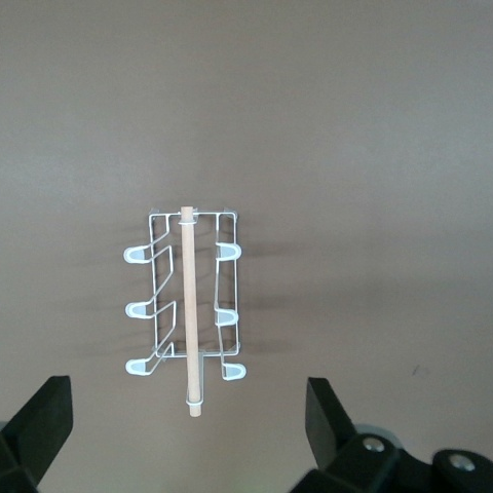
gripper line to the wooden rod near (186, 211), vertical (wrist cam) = Up: 0.08 metres.
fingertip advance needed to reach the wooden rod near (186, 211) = 0.29 metres.
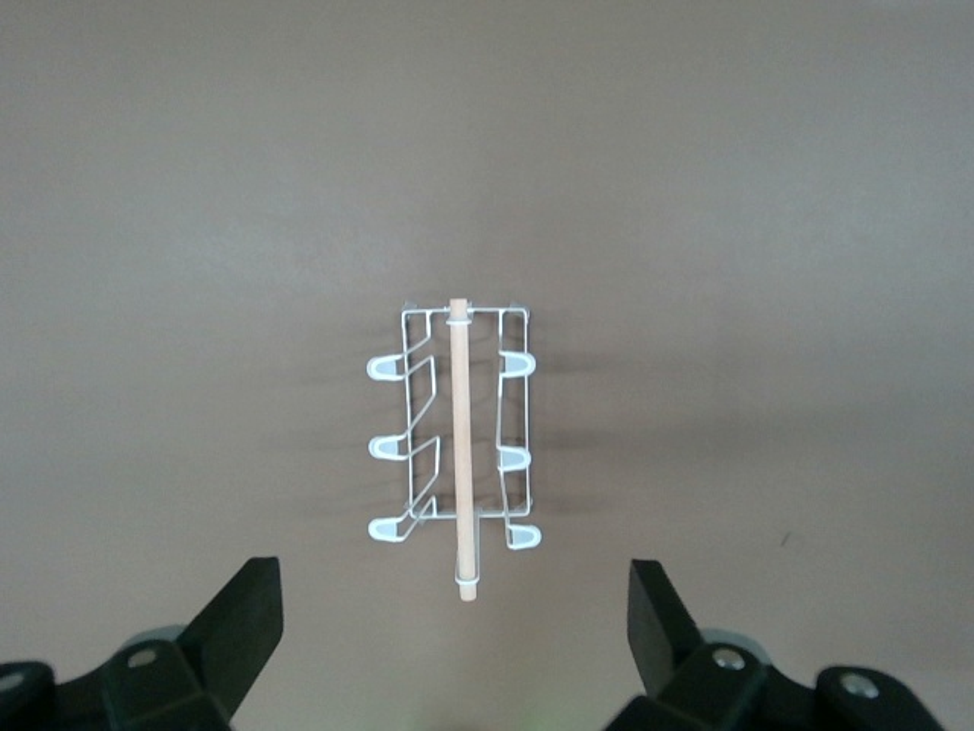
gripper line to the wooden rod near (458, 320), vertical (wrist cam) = Up: 0.08 metres.
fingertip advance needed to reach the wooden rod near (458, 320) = 0.30 metres.
